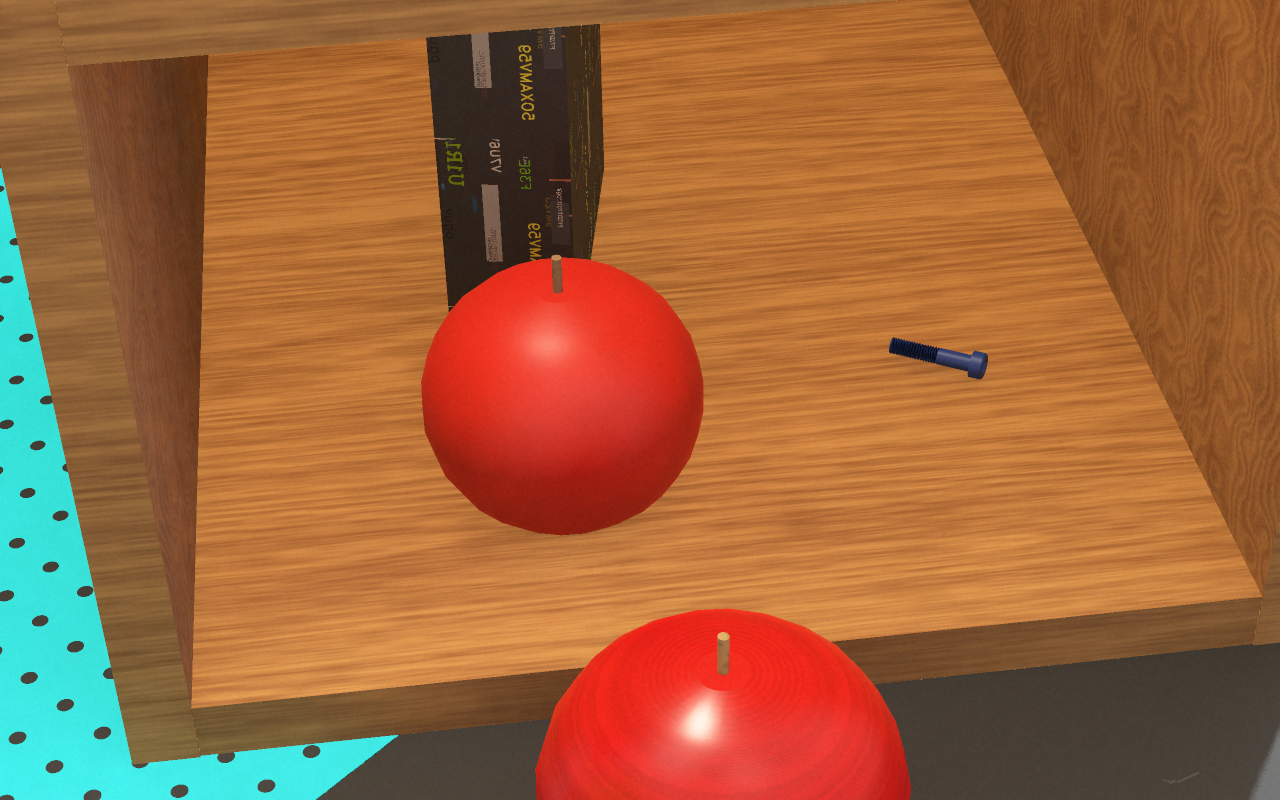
Between the spot at pixel (1212,413) and the spot at pixel (915,63), the one lying at greater depth is the spot at pixel (915,63).
The vector from the bolt at pixel (942,356) to the spot at pixel (819,253) has a length of 68 millimetres.
In this image, the depth of the spot at pixel (161,434) is roughly 565 millimetres.
From the lens, the bolt at pixel (942,356) is about 670 millimetres away.
